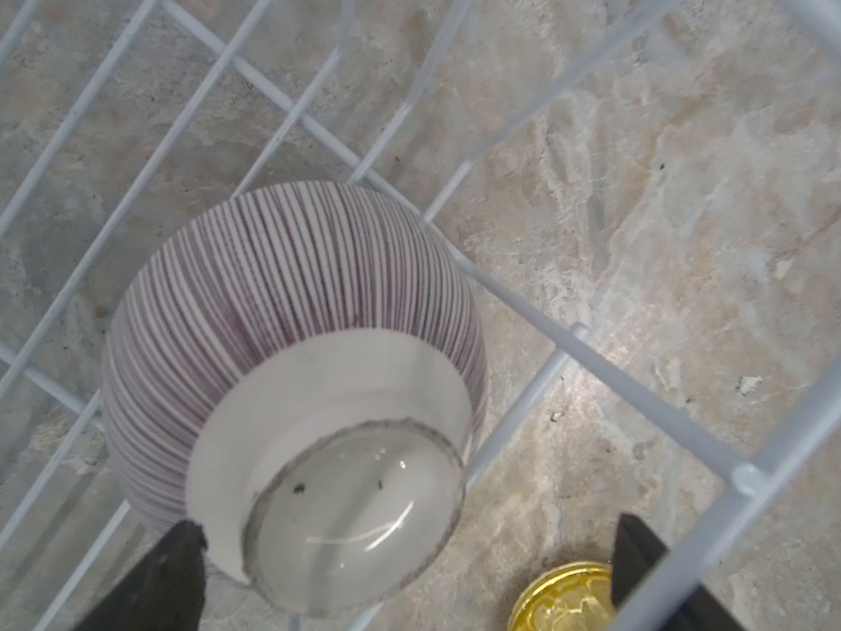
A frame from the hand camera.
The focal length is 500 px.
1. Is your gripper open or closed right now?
My gripper is open, with its dark fingers spread wide apart.
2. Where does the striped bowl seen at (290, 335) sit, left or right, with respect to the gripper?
Left.
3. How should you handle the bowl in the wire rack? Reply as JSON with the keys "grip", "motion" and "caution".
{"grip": "gentle but secure", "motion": "lift slowly, clear of the wires", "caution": "it may chip or break if knocked or dropped"}
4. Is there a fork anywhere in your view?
No, there is no fork in view.
